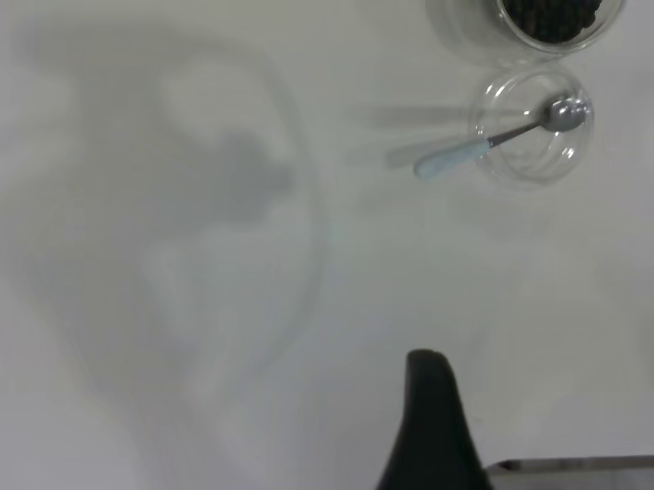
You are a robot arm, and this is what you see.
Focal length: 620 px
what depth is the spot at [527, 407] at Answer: ~50.2 centimeters
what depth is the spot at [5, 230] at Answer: ~39.8 centimeters
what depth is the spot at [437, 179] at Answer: ~44.7 centimeters
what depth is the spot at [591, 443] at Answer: ~52.1 centimeters
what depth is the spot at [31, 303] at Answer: ~41.1 centimeters
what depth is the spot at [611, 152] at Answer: ~47.0 centimeters
